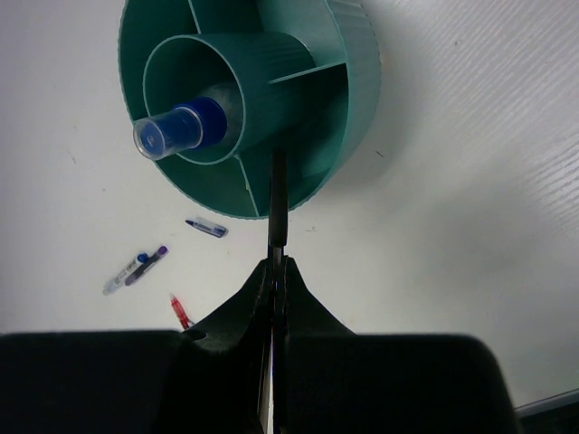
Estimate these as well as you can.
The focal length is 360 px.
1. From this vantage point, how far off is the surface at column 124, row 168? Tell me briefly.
Around 38.9 cm.
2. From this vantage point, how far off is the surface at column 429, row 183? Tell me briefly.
Around 25.8 cm.
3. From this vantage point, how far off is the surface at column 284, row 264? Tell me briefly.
Around 13.2 cm.
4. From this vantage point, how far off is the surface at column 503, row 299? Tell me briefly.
Around 27.1 cm.
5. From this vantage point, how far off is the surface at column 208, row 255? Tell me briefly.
Around 39.1 cm.
